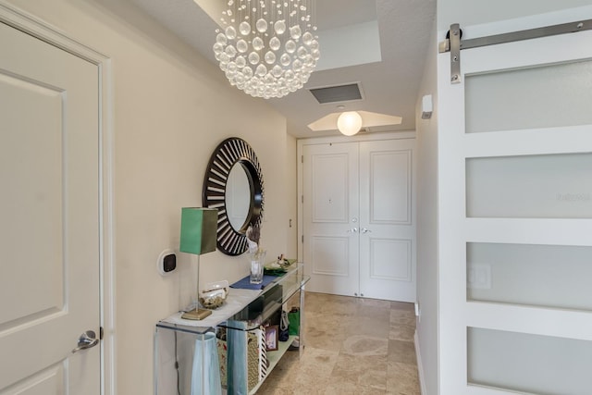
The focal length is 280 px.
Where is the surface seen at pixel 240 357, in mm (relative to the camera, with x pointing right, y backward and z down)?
(-366, -1857, 1046)

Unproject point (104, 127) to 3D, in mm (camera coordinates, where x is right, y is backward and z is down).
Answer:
(-853, -1263, -313)

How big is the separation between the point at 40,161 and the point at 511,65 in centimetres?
201

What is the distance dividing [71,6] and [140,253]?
1.10m

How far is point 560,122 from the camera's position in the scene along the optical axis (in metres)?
1.29

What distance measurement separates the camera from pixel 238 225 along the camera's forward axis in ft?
7.60

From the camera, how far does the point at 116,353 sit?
1317 mm

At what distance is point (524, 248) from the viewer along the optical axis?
1.35 m

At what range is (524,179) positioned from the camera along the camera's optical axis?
53.1 inches

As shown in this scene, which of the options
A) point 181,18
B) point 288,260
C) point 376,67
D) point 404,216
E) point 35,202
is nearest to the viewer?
point 35,202

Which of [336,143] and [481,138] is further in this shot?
[336,143]

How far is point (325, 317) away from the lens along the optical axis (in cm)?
353

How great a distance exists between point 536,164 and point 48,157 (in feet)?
6.80

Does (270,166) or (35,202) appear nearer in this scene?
(35,202)

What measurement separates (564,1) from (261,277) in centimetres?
229

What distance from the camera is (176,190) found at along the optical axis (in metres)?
1.68

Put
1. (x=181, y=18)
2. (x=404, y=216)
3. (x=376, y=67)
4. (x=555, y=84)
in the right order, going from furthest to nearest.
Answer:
(x=404, y=216)
(x=376, y=67)
(x=181, y=18)
(x=555, y=84)

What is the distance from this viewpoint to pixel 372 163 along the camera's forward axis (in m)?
4.18

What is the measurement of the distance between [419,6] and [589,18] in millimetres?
697

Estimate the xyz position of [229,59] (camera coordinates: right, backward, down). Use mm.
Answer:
(-319, -1371, -665)

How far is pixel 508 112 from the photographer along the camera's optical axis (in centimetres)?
136

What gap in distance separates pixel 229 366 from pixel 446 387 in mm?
1291

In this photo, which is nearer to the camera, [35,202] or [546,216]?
[35,202]
